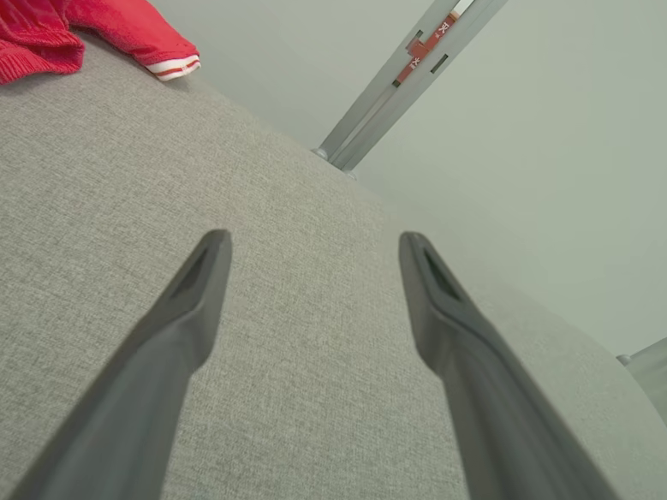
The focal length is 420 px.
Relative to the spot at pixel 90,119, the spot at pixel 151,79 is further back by 7.8 centimetres.
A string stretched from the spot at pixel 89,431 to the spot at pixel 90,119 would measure 26.3 centimetres.
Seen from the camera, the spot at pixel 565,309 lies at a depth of 105.4 centimetres.
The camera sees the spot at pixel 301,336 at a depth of 25.9 centimetres.
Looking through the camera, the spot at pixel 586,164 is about 79.3 centimetres away.
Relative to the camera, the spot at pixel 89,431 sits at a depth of 5.7 centimetres.
